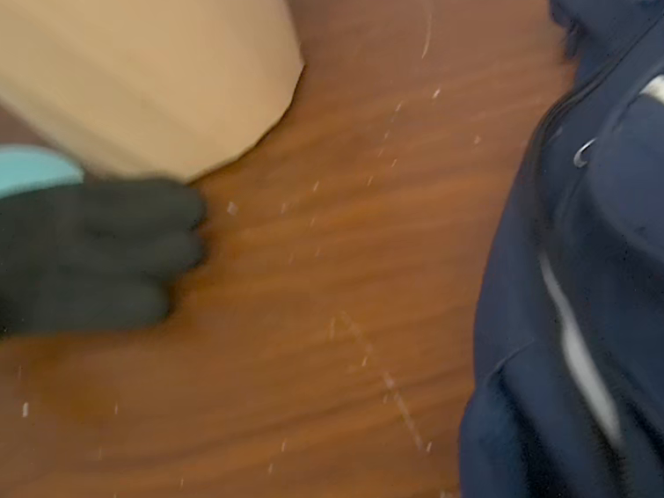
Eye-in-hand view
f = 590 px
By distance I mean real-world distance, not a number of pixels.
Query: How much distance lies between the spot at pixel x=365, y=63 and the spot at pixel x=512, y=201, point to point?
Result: Approx. 0.201 meters.
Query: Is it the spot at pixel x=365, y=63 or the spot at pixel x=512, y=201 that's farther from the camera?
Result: The spot at pixel x=365, y=63.
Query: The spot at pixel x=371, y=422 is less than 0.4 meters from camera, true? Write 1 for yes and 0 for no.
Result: 1
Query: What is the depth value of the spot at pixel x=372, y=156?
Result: Approx. 0.335 meters.
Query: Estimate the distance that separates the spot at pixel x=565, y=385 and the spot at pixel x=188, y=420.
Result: Approx. 0.184 meters.
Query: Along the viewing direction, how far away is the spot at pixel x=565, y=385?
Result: Approx. 0.156 meters.
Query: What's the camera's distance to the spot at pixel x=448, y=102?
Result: Approx. 0.334 meters.
